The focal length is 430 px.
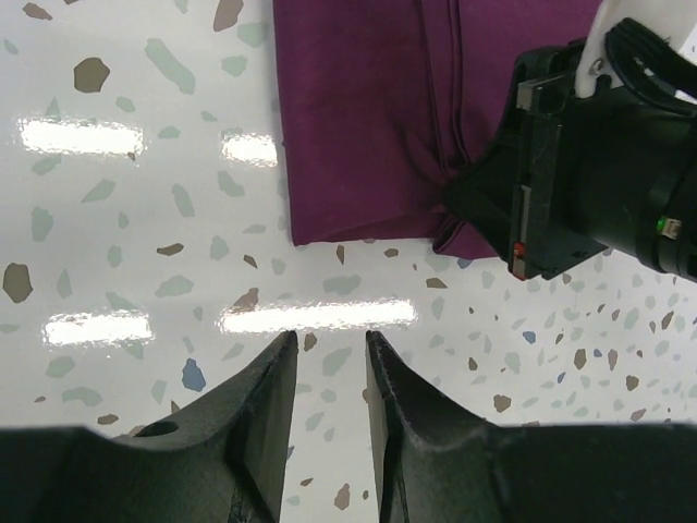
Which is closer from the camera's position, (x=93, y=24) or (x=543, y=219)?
(x=543, y=219)

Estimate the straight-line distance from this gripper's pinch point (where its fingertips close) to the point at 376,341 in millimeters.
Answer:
25

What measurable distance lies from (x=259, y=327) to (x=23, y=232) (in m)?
0.132

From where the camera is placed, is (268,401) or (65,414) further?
(65,414)

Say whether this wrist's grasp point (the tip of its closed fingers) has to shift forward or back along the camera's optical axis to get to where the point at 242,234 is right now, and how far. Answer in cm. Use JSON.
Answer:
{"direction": "forward", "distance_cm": 10.3}

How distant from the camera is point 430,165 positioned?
261 millimetres

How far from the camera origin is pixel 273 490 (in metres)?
0.097

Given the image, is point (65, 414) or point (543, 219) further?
point (65, 414)

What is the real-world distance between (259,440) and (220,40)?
223mm

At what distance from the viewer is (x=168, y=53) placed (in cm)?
22.2

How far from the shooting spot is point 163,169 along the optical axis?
0.231 metres

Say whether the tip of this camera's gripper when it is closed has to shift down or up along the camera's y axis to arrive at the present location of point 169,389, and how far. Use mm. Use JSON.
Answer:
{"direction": "down", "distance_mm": 49}

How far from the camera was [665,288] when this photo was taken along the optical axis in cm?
39.2

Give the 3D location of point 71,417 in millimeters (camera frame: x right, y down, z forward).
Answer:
(-159, 85, 234)

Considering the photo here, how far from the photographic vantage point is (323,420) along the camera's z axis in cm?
28.9

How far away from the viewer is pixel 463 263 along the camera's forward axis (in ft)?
1.011

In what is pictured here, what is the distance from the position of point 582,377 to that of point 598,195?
0.885 ft

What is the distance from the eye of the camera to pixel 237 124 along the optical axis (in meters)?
0.240

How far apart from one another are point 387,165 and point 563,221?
0.108 metres

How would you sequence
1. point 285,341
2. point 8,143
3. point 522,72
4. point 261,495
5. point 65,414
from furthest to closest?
point 65,414 > point 8,143 > point 522,72 > point 285,341 > point 261,495

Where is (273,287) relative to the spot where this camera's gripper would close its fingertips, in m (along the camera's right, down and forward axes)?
(-0.042, -0.011, 0.115)

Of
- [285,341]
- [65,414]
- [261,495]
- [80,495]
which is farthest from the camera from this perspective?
[65,414]

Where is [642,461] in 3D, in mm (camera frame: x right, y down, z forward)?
(22, 15, 32)

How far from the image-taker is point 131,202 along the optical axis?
228 millimetres

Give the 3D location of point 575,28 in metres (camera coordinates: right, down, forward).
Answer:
(0.148, -0.159, 0.282)

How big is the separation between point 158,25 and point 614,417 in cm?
47.4

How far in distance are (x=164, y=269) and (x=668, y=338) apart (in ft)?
1.466
